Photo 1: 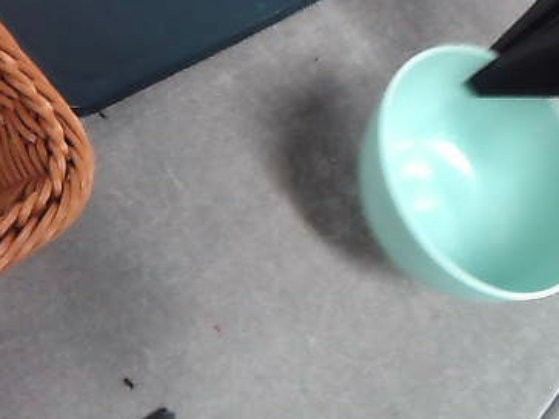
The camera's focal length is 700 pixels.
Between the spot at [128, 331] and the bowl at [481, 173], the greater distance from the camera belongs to the bowl at [481, 173].
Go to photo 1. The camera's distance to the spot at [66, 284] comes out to 11.9 inches.
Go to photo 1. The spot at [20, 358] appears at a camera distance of 11.3 inches.
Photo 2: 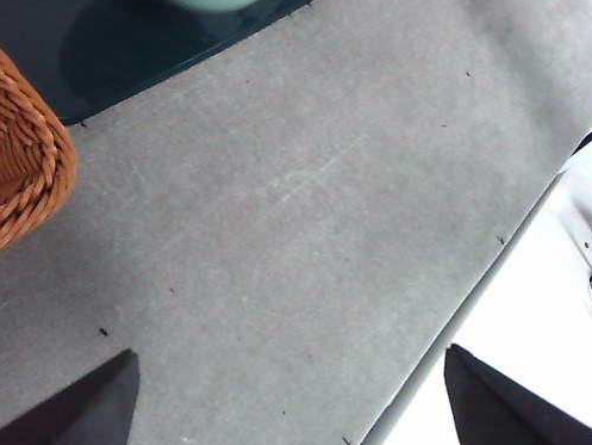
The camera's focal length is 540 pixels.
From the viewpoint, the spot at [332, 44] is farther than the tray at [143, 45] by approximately 3.4 inches.
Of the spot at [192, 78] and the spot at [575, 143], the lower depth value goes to the spot at [192, 78].
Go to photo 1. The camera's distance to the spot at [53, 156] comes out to 10.1 inches.
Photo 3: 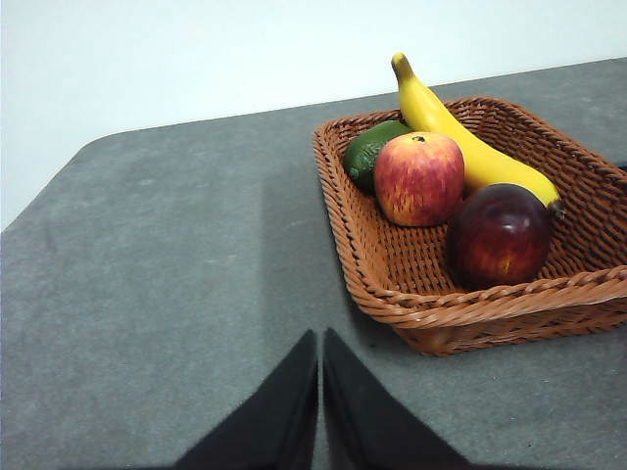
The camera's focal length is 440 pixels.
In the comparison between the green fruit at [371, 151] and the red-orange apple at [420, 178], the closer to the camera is the red-orange apple.
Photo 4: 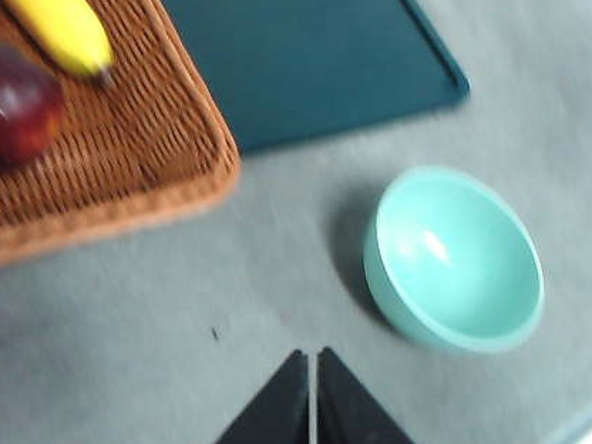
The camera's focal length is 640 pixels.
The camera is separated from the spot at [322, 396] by 4.1 inches.
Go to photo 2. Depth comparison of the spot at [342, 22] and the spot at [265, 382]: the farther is the spot at [342, 22].
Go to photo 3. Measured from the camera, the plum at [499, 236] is 10.3 inches away.
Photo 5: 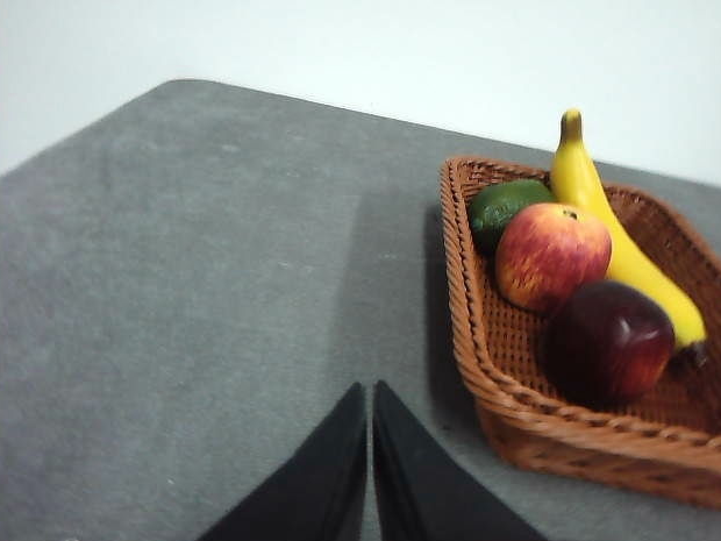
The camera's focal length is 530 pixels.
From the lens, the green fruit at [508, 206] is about 15.1 inches away.
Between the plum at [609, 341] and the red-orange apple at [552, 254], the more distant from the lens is the red-orange apple.
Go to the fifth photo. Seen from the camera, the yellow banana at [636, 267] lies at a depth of 13.9 inches.
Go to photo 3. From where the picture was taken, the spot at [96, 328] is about 12.4 inches away.
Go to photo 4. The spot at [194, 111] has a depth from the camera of 14.2 inches.
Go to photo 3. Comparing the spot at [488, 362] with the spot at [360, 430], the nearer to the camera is the spot at [360, 430].
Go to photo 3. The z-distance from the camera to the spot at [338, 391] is 3.5 inches.
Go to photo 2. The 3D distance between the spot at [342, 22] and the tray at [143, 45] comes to 7.0 inches.
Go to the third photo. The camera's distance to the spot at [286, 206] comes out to 17.3 inches.
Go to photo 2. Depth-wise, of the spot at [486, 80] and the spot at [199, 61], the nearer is the spot at [199, 61].
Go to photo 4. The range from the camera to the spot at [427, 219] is 17.6 inches.
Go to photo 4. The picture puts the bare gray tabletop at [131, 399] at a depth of 13.1 inches.
